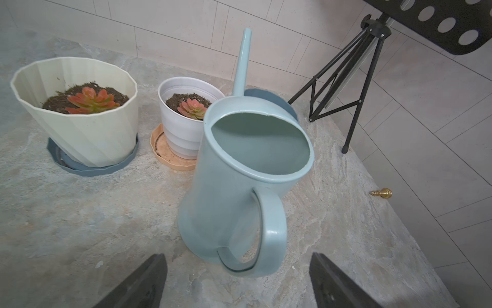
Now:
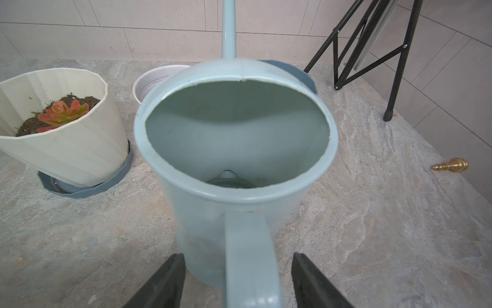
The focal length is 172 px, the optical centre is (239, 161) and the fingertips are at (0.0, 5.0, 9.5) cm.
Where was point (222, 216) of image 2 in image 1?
[251, 189]
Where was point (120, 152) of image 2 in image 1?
[132, 141]
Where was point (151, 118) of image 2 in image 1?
[212, 126]
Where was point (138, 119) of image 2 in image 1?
[206, 125]
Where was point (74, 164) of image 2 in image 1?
[98, 145]
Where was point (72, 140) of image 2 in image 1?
[105, 125]
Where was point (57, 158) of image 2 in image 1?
[87, 137]
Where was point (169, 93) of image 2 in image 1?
[225, 111]
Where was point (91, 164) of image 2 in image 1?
[110, 148]
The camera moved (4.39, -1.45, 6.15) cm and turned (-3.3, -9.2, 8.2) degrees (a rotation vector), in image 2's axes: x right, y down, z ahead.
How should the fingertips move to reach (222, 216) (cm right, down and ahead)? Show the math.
Same point in image 1: (251, 189)
Lens distortion: small
With the camera's turn undone = (251, 189) rotated by (3.3, 9.2, -8.2) degrees = (282, 175)
Parallax in x = 282 - 222 = 60 px
Pixels from centre = 282 - 239 = 43 px
Depth = (focal length · move right - pixels from centre · move ahead) / parallax = (172 · 4.39 - 43 · 6.15) / 60 = (755.08 - 264.45) / 60 = 490.63 / 60 = 8.2 cm
Right of the camera ≈ -0.8 cm
Down from the camera ≈ 2.4 cm
Offset = (right, down, depth) - fingertips = (-0.8, 2.4, 8.2) - (0.0, 5.0, 9.5) = (-0.8, -2.6, -1.3) cm
Would the fingertips close on that exact spot? no
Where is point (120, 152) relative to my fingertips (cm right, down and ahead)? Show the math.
Same point in image 1: (132, 141)
Lens distortion: small
With the camera's turn undone = (132, 141) rotated by (3.3, 9.2, -8.2) degrees = (164, 145)
Parallax in x = 164 - 120 = 44 px
Pixels from centre = 164 - 239 = -75 px
Depth = (focal length · move right - pixels from centre · move ahead) / parallax = (172 · 4.39 - (-75) · 6.15) / 44 = (755.08 - (-461.25)) / 44 = 1216.33 / 44 = 27.6 cm
Right of the camera = (x - centre x) · depth / focal length = (120 - 239) · 27.6 / 172 = -19.1 cm
Down from the camera = (y - centre y) · depth / focal length = (152 - 161) · 27.6 / 172 = -1.4 cm
Offset = (right, down, depth) - fingertips = (-19.1, -1.4, 27.6) - (0.0, 5.0, 9.5) = (-19.1, -6.4, 18.1) cm
Would the fingertips close on that exact spot? no
